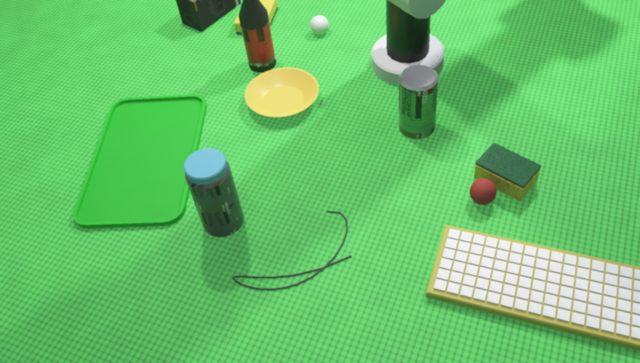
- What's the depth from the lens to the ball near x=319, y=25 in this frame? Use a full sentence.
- The ball near x=319, y=25 sits 1353 mm from the camera.
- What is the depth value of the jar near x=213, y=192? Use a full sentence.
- As far as I can tell, the jar near x=213, y=192 is 956 mm from the camera.
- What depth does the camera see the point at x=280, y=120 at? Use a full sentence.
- The camera sees the point at x=280, y=120 at a depth of 1216 mm.
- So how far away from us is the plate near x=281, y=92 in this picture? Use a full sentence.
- Seen from the camera, the plate near x=281, y=92 lies at a depth of 1262 mm.
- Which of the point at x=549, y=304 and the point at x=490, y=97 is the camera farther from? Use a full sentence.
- Of the pair the point at x=549, y=304 and the point at x=490, y=97, the one farther out is the point at x=490, y=97.
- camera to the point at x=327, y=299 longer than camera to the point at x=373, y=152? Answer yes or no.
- no
